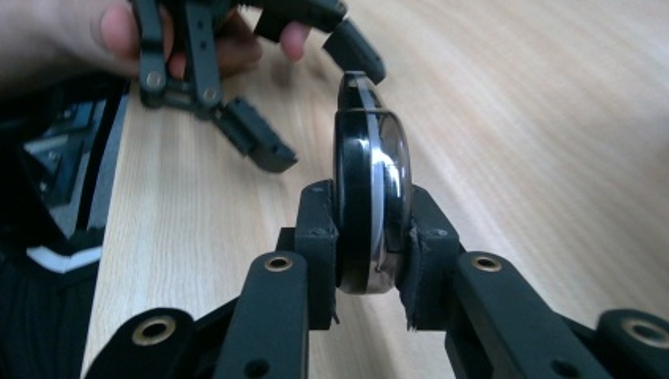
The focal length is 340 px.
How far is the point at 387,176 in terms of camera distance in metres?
0.080

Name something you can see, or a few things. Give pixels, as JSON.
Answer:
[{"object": "dark glasses", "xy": [371, 180]}]

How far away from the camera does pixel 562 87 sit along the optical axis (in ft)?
0.661

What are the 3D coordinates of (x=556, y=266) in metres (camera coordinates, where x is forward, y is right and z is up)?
(0.138, 0.091, -0.031)

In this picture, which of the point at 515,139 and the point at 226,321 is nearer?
the point at 226,321

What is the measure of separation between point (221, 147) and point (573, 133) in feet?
0.639

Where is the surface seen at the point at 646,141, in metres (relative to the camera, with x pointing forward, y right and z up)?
(0.171, 0.157, 0.025)

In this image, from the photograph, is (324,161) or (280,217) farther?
(324,161)

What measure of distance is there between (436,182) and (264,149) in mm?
85

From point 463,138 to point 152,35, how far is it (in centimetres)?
16.0

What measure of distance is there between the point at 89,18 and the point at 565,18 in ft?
1.016

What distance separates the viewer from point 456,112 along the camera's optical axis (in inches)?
7.82

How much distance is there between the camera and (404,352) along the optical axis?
12.5 centimetres

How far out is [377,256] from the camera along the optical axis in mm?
81

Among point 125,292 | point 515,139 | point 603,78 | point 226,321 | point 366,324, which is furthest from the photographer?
point 603,78

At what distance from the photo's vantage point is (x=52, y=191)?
1119mm

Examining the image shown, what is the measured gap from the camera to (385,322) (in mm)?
132

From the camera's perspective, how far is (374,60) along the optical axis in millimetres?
200
